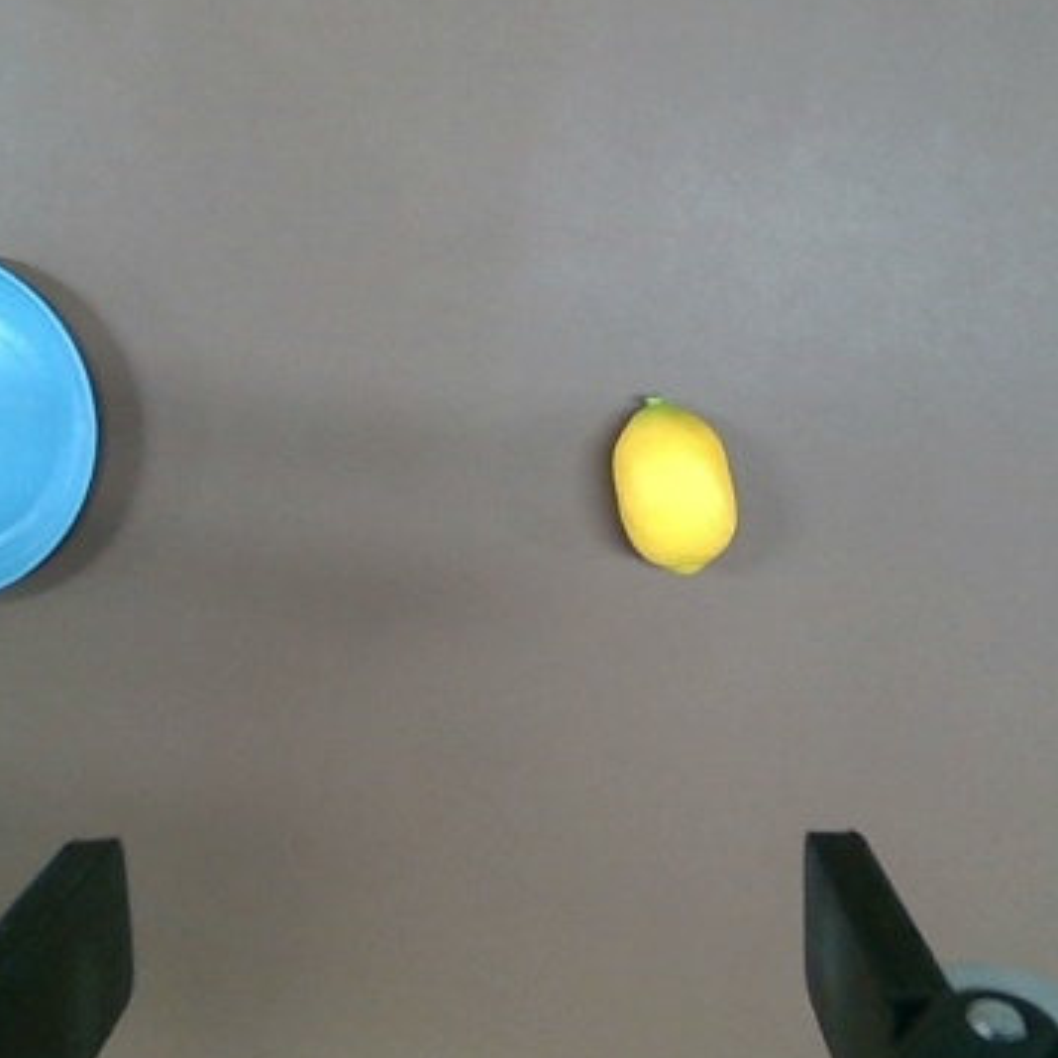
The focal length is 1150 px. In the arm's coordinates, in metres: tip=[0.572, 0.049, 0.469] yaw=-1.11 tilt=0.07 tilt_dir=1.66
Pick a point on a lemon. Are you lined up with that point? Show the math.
Lemon: pixel (667, 459)
Spot straight below the gripper: (571, 463)
Error right in the picture: about 0.048 m
Error up in the picture: about 0.010 m
Picture right, in the arm's axes = (cos(yaw), sin(yaw)) = (cos(-1.11), sin(-1.11)) = (0.445, -0.896)
Picture up, in the arm's axes = (-sin(yaw), cos(yaw)) = (0.896, 0.445)
Move = error right * picture right + error up * picture up = 0.048 * (0.445, -0.896) + 0.010 * (0.896, 0.445) = (0.030, -0.039) m
New position = tip + move = (0.572, 0.049) + (0.030, -0.039) = (0.602, 0.010) m
Distance to move = sqrt(0.030^2 + (-0.039)^2) = 0.049 m
Lined up (within 0.02 m)? 0.049 >= 0.02, so no
